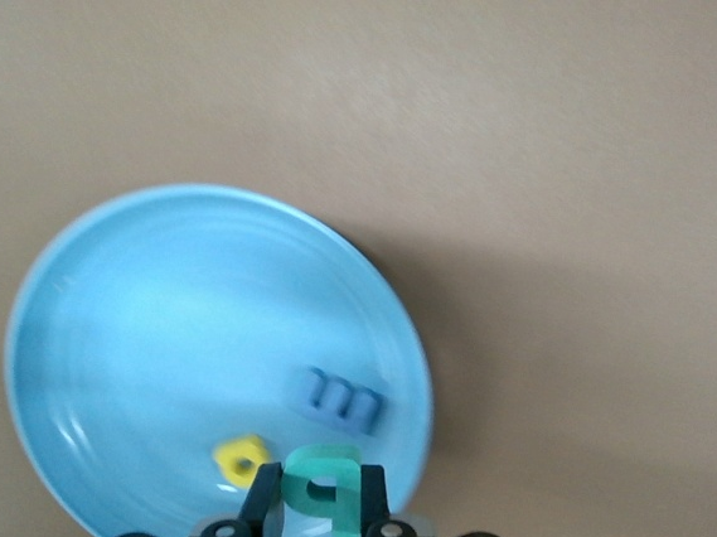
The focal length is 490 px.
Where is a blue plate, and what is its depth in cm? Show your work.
Position in the image: (170, 315)
Endpoints: (6, 391), (415, 329)
Apparent size = sqrt((415 - 6)^2 + (391 - 329)^2) = 414 px
Real size ≈ 19.3 cm
Depth = focal length * real size / apparent size = 490 * 19.3 / 414 = 22.8 cm
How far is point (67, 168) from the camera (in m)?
0.229
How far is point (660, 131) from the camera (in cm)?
20.5
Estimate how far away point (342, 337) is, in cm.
23.1
